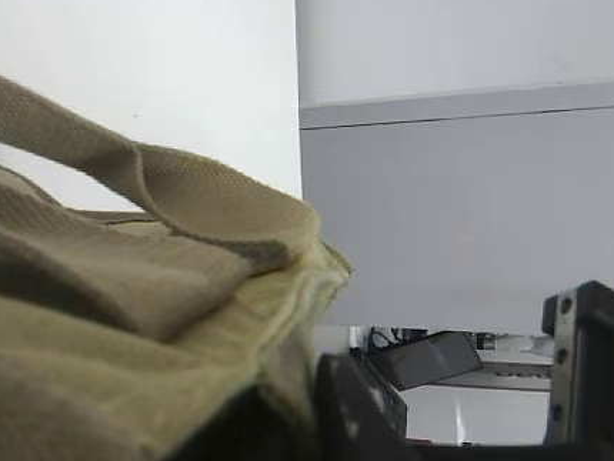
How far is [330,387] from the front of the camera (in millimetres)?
104

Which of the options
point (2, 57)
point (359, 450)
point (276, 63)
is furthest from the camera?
point (276, 63)

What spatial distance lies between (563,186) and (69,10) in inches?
31.44

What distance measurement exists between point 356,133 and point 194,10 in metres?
0.627

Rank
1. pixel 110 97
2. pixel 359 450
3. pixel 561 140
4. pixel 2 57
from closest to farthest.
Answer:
pixel 359 450
pixel 2 57
pixel 110 97
pixel 561 140

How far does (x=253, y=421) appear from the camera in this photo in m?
0.093

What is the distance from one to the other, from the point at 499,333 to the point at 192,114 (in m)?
0.713

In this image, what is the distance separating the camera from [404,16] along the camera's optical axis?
2.286 feet

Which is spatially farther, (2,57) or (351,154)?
(351,154)

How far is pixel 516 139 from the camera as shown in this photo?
1026mm

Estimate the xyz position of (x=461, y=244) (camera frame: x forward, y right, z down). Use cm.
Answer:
(106.9, 23.4, 2.1)

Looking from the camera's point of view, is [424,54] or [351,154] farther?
[351,154]

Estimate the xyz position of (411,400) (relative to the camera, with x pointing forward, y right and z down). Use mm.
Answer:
(1564, 231, 374)

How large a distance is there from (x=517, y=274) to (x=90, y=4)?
80.2cm

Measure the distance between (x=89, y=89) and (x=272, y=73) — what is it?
27.5 centimetres

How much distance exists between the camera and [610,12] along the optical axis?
642 mm

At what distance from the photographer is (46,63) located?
0.360 metres

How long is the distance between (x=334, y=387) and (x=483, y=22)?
63.5 centimetres

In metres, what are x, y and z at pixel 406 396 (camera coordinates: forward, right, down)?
(1.558, 0.218, 0.364)

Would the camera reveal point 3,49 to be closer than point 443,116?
Yes

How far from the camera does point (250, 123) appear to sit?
59.4cm

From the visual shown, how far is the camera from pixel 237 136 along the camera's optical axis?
1.870ft

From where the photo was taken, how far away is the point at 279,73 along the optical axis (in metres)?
0.658
